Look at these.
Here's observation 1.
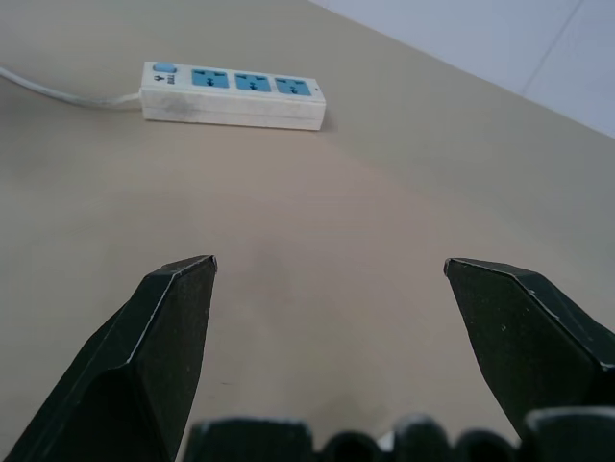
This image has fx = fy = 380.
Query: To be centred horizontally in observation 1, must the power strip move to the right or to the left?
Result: right
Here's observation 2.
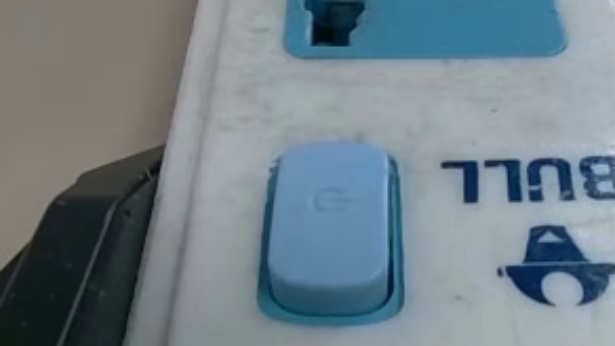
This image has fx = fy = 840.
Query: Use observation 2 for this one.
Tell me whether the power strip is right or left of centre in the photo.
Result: right
